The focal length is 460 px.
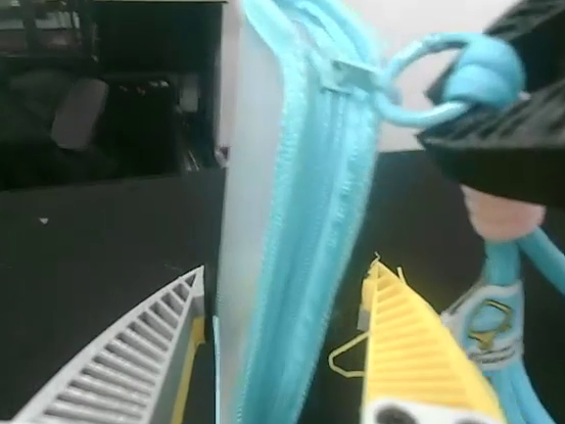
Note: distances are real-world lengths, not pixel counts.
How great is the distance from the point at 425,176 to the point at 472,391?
0.482 meters

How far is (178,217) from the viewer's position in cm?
44.0

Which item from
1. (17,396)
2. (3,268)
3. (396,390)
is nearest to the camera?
(396,390)

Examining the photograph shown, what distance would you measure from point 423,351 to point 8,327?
303 millimetres

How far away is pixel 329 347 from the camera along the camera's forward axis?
0.319 m

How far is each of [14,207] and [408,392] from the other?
0.436 metres

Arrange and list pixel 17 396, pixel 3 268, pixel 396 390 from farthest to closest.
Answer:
pixel 3 268 → pixel 17 396 → pixel 396 390

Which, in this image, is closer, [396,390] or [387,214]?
[396,390]

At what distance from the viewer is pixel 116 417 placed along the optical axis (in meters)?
0.083

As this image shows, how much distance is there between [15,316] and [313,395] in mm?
211

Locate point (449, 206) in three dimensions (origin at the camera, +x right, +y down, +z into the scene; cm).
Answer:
(17.3, -0.5, 49.5)

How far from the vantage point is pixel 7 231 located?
0.397 meters

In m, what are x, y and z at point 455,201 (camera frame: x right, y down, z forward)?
(0.183, -0.011, 0.505)

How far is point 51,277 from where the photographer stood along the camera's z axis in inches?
13.98

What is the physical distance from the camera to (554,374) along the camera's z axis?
0.320m

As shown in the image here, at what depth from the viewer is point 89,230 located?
40.9cm

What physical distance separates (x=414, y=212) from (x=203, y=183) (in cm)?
22.2

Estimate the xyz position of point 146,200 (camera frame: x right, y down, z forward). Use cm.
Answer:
(-13.6, -1.1, 45.8)

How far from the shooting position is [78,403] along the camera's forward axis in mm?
84

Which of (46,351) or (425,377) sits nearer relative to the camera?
(425,377)

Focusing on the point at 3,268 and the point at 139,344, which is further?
the point at 3,268

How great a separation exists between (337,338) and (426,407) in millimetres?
251

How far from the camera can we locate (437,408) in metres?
0.082
